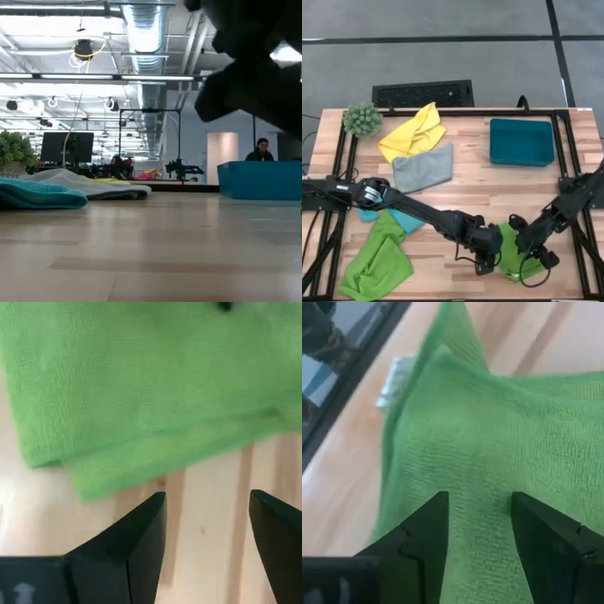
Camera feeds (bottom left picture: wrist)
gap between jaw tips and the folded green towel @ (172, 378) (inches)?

3 in

